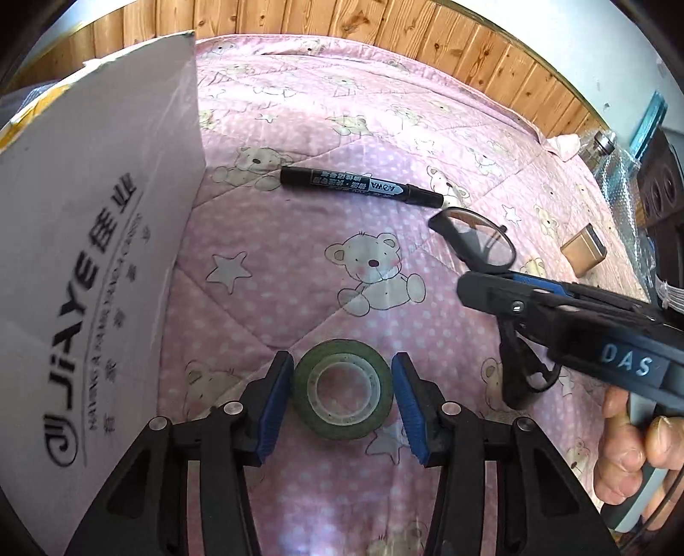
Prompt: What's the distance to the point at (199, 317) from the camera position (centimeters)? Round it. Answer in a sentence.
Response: The estimated depth of the point at (199, 317) from the camera is 13 cm.

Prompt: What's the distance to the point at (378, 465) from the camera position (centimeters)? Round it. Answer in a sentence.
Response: The estimated depth of the point at (378, 465) from the camera is 11 cm.

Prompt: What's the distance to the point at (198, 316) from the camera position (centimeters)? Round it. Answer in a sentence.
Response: The estimated depth of the point at (198, 316) from the camera is 13 cm.

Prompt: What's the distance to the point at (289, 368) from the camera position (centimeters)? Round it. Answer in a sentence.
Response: The estimated depth of the point at (289, 368) from the camera is 11 cm.

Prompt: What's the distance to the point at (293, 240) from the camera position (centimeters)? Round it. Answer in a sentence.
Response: The estimated depth of the point at (293, 240) from the camera is 16 cm.

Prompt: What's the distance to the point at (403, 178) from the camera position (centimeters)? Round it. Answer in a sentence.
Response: The estimated depth of the point at (403, 178) from the camera is 22 cm.

